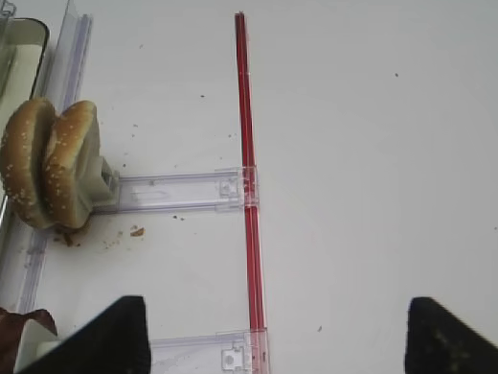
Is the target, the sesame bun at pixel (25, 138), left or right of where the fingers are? Left
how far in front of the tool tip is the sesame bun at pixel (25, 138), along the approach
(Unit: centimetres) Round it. ~19 cm
